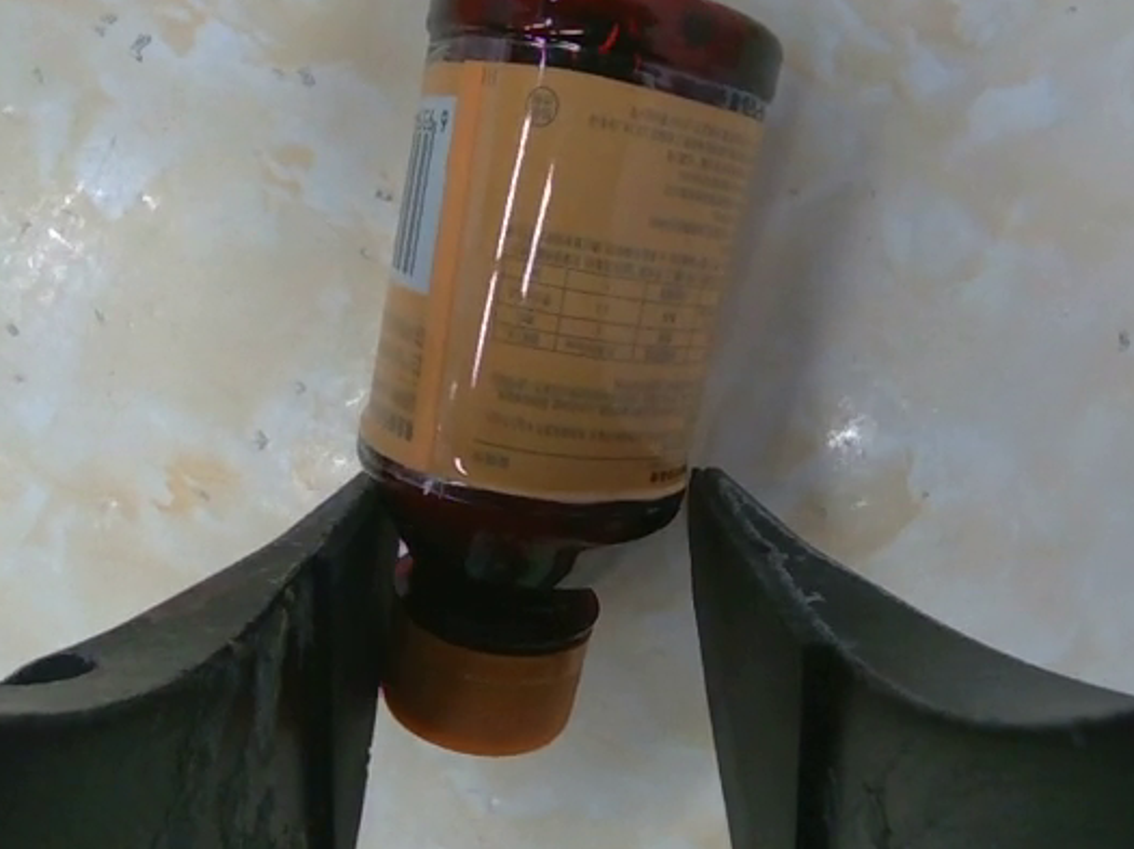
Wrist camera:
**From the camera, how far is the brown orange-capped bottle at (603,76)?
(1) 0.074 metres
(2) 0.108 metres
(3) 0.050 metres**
2

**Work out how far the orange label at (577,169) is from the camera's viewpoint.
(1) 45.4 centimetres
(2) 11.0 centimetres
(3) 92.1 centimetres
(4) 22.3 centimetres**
2

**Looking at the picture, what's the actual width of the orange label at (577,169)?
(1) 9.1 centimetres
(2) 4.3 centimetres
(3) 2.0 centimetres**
2

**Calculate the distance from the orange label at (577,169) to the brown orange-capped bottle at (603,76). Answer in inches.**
0.4 inches

